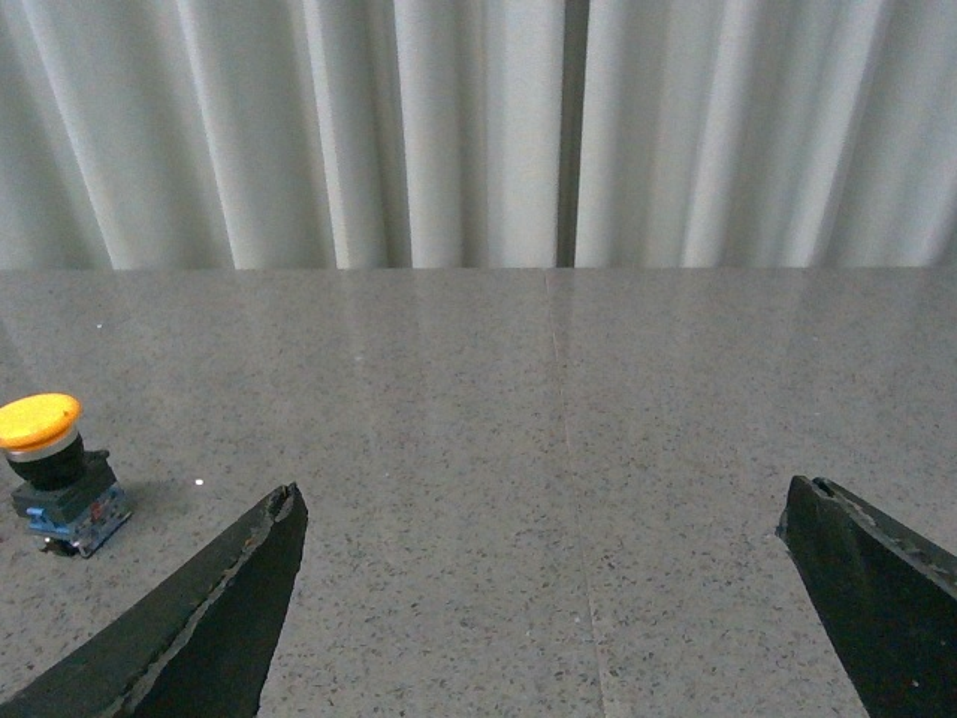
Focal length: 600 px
Question: I need to center on the yellow cap. Shift left or right?
Answer: left

Question: Project the fingertip-to-yellow cap vector onto the approach axis: how long is it in centimetres? No need to be exact. Digits only.
Answer: 13

